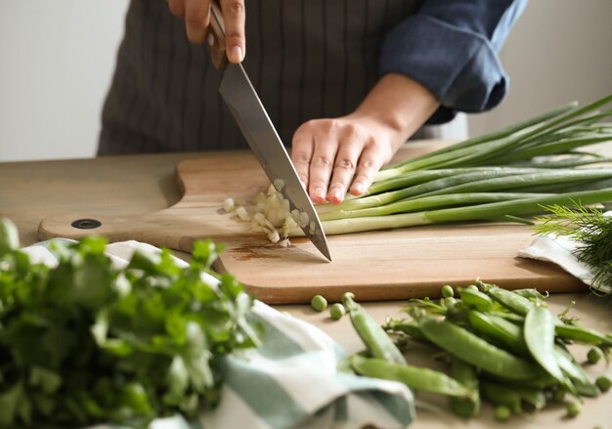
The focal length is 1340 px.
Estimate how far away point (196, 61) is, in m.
1.334
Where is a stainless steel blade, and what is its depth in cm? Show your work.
Pixel: (268, 146)
Edge pixels: (225, 67), (330, 259)
Apparent size = √((330 − 225)² + (259 − 67)²) = 219 px
True size ≈ 17.6 cm
Depth = focal length × true size ÷ apparent size = 1340 × 17.6 ÷ 219 = 107.7 cm
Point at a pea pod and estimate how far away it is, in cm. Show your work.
Pixel: (477, 351)
Edge pixels: (419, 323), (537, 377)
Apparent size = √((537 − 419)² + (377 − 323)²) = 130 px
True size ≈ 8.2 cm
Depth = focal length × true size ÷ apparent size = 1340 × 8.2 ÷ 130 = 84.5 cm
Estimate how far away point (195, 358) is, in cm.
77.4
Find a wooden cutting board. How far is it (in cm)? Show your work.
Pixel: (305, 266)
Edge pixels: (47, 219), (583, 285)
Apparent size = √((583 − 47)² + (285 − 219)²) = 540 px
True size ≈ 41.9 cm
Depth = focal length × true size ÷ apparent size = 1340 × 41.9 ÷ 540 = 104.0 cm
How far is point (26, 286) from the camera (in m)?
0.782
